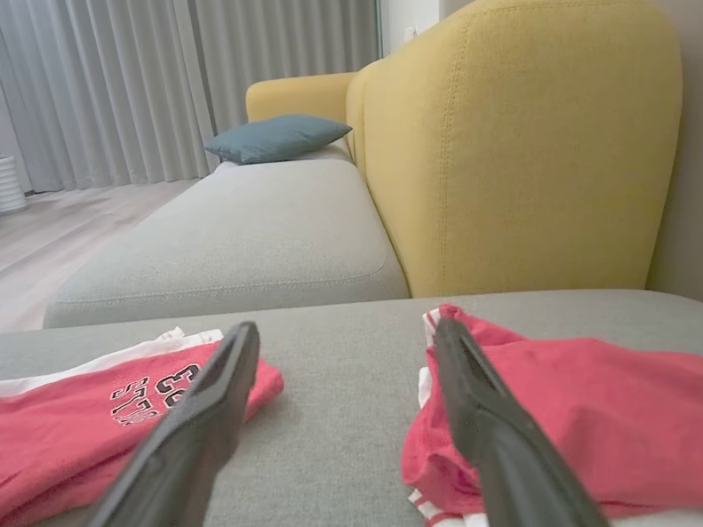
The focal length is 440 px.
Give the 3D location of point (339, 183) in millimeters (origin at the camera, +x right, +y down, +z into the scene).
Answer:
(-33, -206, 1160)

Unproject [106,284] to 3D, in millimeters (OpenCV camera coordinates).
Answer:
(-367, 32, 645)

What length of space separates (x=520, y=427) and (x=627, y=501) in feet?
0.564

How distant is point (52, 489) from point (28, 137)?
4388mm

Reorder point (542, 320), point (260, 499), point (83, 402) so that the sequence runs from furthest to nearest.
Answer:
point (542, 320)
point (83, 402)
point (260, 499)

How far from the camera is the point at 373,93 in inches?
47.79

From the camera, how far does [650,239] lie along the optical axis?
0.568 meters

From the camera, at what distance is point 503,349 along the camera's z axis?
0.260 meters

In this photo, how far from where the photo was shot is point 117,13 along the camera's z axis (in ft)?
10.987

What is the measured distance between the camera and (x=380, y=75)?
3.775 feet

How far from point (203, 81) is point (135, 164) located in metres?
0.910

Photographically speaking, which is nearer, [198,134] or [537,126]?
[537,126]

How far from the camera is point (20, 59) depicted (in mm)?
3413

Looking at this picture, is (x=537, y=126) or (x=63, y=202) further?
(x=63, y=202)

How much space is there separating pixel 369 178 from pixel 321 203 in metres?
0.445

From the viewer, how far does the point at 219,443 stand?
77 millimetres

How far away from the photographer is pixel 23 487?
0.652 feet

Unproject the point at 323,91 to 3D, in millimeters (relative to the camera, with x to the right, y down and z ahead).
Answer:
(-173, -1038, 2734)

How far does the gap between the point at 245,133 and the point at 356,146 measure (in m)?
0.450

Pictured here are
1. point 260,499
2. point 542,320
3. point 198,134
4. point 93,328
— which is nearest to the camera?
point 260,499

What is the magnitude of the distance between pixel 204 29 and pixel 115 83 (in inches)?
32.94

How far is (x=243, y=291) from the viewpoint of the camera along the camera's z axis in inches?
24.53
